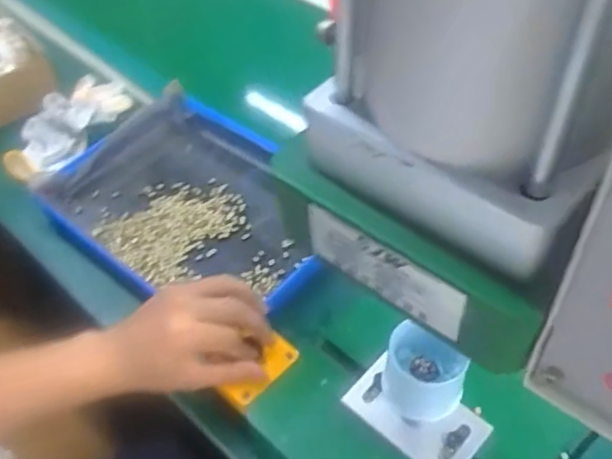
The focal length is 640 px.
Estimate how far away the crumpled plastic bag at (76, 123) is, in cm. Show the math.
Edges: (11, 176), (118, 82)
Physical size ≈ 18.3 cm
Size in the image = √((118 - 11)² + (176 - 82)²) = 142 px
Distance from the camera = focal length · physical size / size in the image = 640 · 18.3 / 142 = 82.5 cm
